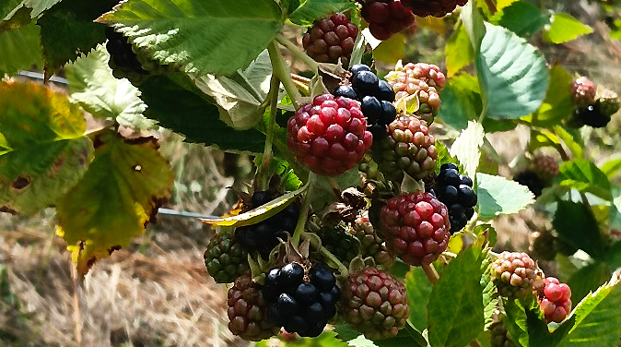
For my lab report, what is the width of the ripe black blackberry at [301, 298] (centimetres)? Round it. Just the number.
2
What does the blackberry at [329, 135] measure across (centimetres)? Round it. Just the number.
2
